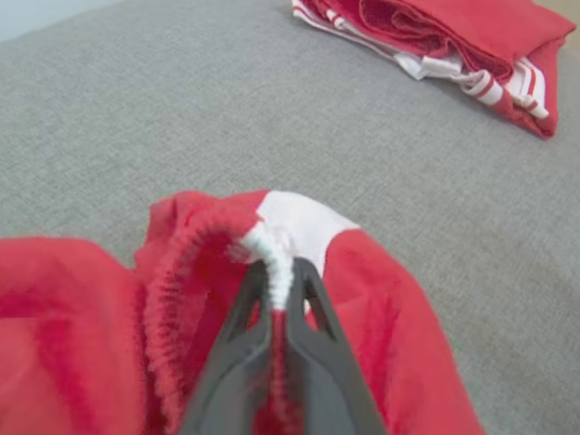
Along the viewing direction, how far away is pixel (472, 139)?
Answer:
It's 26.1 cm away.
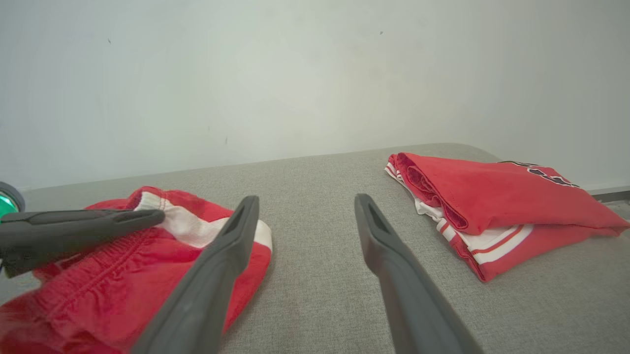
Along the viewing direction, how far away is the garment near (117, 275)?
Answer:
It's 14.3 cm away.
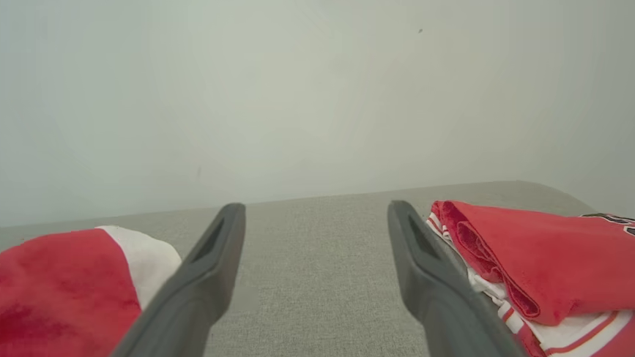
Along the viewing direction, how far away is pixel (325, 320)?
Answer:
It's 25.7 cm away.
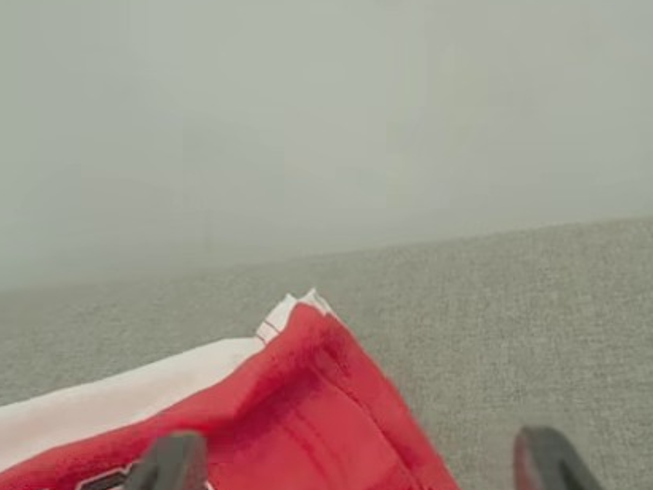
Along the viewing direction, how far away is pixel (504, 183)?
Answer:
It's 40.7 cm away.
